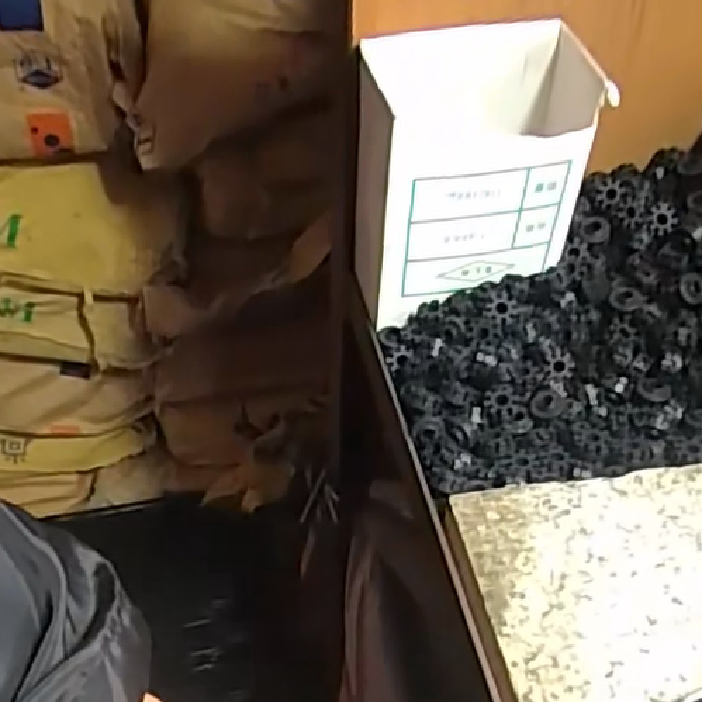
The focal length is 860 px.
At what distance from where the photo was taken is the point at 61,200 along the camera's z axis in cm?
102.3

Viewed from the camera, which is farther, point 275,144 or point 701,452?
point 275,144

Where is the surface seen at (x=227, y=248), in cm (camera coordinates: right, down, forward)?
(-15.9, -12.6, 111.9)

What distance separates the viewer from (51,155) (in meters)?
0.995

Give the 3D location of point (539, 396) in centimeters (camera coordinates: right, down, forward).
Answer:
(10.7, 2.8, 50.3)

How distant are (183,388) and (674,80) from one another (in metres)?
0.809

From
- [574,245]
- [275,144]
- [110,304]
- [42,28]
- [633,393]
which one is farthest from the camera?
[110,304]

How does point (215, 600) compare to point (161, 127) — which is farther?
point (215, 600)

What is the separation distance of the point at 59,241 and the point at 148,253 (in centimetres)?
10.6

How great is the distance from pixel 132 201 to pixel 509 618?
81.5cm

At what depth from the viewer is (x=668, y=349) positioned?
1.669 ft

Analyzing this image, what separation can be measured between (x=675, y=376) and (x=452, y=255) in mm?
144

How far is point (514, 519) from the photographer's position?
0.435 metres

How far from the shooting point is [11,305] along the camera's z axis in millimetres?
1104

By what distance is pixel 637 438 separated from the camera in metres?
0.483

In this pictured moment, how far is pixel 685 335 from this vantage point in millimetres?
511

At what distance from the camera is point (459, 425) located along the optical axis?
0.483 m

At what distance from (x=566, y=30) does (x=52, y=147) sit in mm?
639

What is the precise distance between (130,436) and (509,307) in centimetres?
93.0

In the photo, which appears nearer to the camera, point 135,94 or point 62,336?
point 135,94

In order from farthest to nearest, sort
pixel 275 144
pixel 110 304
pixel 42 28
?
pixel 110 304 → pixel 275 144 → pixel 42 28

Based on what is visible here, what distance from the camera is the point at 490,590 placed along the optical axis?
40.2 cm

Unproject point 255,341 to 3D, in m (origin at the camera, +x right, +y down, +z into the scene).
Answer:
(-0.131, -0.010, 1.181)
